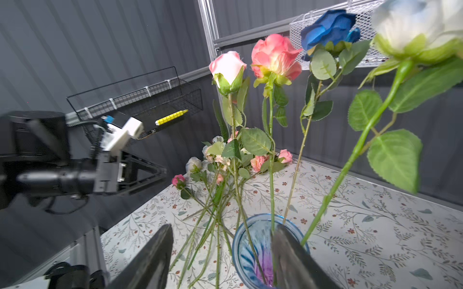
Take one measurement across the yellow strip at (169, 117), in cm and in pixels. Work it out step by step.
True size ≈ 12.1 cm
Endpoints: (155, 123), (187, 110)
Apparent size = √((187 − 155)² + (123 − 110)²) = 35 px
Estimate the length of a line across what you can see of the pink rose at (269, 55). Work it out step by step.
True size ≈ 6.6 cm
Endpoints: (251, 54), (296, 58)
Apparent size = √((296 − 251)² + (58 − 54)²) = 45 px
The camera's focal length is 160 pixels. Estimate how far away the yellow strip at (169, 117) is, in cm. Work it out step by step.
Depth = focal length × true size / apparent size = 160 × 12.1 / 35 = 55.3 cm
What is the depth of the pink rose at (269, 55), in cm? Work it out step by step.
Depth = focal length × true size / apparent size = 160 × 6.6 / 45 = 23.5 cm
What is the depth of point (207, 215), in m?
0.55
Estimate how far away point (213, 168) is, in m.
0.69
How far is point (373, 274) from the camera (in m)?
0.34
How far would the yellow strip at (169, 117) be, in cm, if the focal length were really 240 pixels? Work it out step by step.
Depth = focal length × true size / apparent size = 240 × 12.1 / 35 = 83.0 cm
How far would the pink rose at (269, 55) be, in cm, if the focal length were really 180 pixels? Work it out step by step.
Depth = focal length × true size / apparent size = 180 × 6.6 / 45 = 26.4 cm
